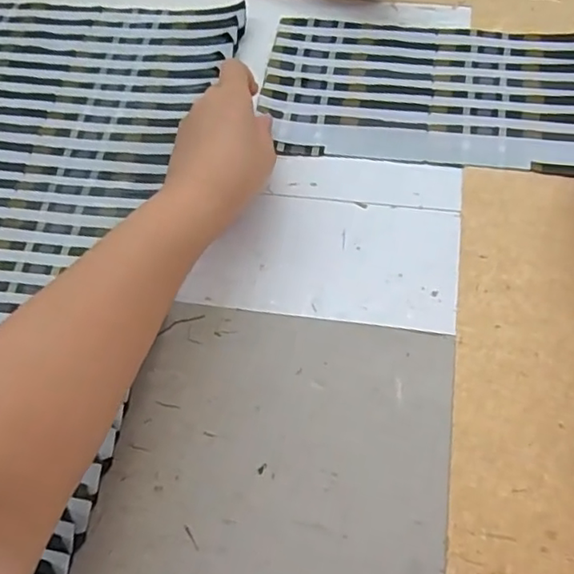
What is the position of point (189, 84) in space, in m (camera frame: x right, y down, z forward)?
(-0.077, -0.161, 0.467)

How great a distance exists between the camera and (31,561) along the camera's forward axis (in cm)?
26.6

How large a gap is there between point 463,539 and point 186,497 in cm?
15.5

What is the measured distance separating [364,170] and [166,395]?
0.208 metres

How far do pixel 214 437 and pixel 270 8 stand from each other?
1.154 feet

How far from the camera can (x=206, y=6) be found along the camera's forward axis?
1.639 ft

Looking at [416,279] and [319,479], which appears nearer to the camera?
[319,479]

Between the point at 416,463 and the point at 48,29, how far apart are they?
1.508ft

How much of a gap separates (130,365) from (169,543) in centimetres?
10.6

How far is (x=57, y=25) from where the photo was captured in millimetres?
515

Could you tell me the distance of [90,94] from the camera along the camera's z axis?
1.557ft

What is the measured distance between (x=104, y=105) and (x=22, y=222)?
0.112 metres

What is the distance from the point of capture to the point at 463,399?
13.99 inches

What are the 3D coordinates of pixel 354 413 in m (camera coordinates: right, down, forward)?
(0.041, 0.076, 0.361)

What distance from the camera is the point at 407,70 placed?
0.457 metres

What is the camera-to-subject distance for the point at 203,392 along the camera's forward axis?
374 mm

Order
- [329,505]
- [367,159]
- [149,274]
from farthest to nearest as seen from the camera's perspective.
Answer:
[367,159], [329,505], [149,274]

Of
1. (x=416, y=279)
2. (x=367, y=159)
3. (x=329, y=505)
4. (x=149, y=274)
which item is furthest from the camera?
(x=367, y=159)

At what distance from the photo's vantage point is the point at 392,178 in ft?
1.394

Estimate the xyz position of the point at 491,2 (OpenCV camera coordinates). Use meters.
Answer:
(0.173, -0.240, 0.482)

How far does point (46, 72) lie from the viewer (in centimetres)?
49.1

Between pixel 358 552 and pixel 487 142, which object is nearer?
pixel 358 552

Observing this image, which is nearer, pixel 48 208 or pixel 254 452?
pixel 254 452
